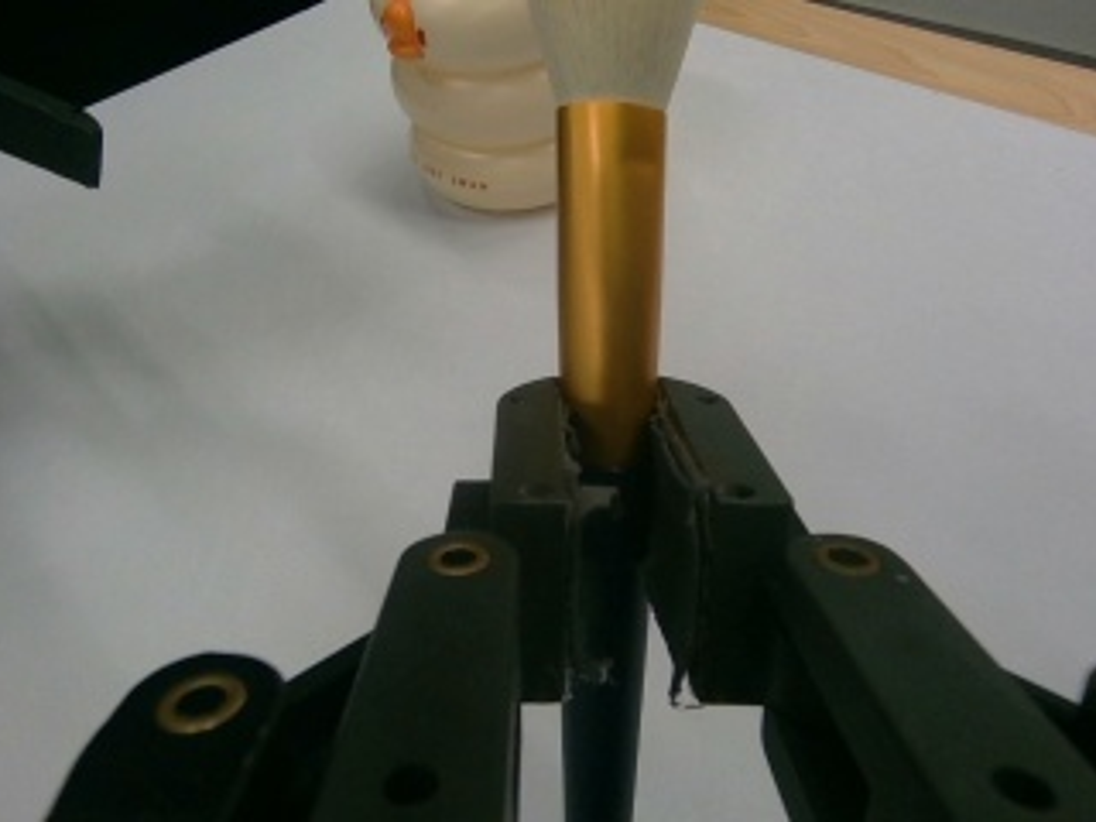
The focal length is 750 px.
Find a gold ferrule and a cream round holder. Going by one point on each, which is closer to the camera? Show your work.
Gold ferrule: at (607, 131), depth: about 8.6 cm
Cream round holder: at (467, 73), depth: about 28.7 cm
Comparison: 8.6 < 28.7
Answer: gold ferrule
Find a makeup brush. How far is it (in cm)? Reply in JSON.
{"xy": [614, 42], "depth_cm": 8.4}
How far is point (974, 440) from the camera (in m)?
0.231
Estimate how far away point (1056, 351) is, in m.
0.249
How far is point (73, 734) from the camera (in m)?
0.207
